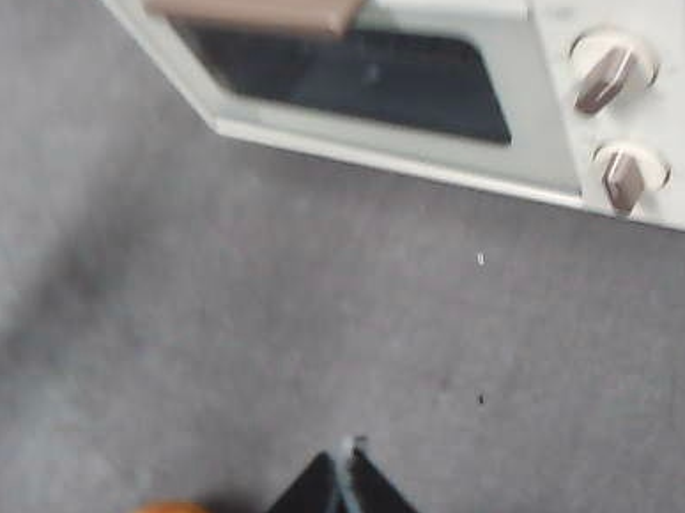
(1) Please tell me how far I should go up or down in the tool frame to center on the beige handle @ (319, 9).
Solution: Up by 7.1 cm.
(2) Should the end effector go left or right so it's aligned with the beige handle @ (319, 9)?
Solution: Left.
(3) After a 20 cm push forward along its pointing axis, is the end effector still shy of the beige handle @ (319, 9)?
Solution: Yes.
